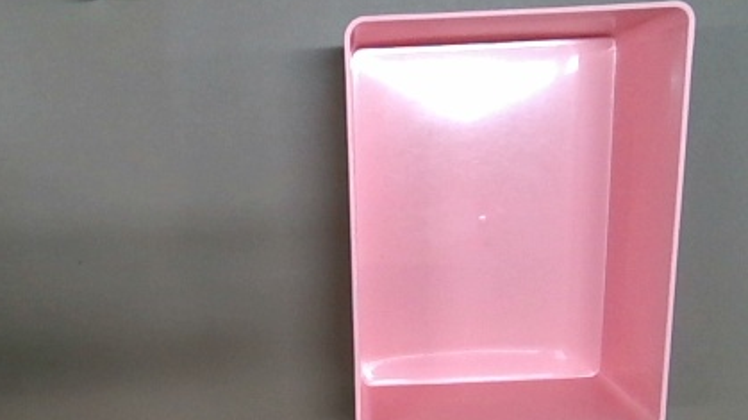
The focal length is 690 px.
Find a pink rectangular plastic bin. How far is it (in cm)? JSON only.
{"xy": [516, 138], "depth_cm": 58.3}
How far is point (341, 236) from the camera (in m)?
0.607
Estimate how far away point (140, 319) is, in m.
0.628
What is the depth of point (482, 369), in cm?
63.3
